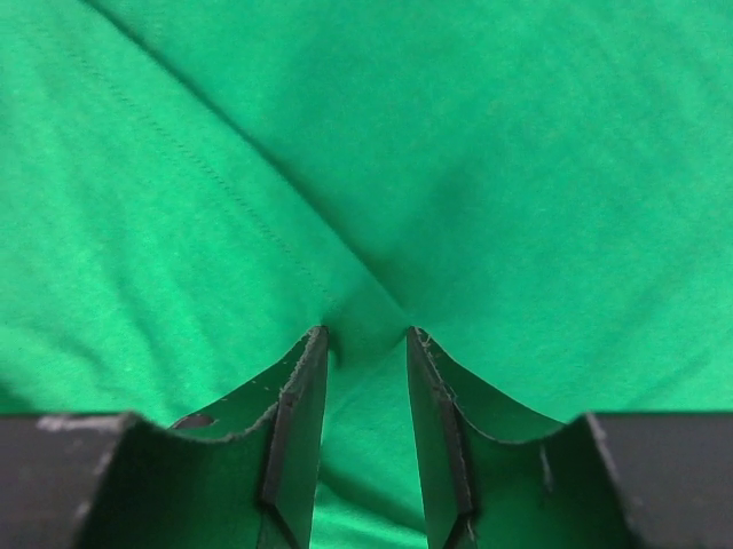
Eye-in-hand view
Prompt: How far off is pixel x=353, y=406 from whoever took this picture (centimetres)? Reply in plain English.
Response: The camera is 16.1 cm from pixel x=353, y=406.

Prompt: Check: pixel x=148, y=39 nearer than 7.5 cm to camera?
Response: no

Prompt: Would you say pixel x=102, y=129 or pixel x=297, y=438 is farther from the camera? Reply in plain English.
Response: Pixel x=102, y=129 is more distant.

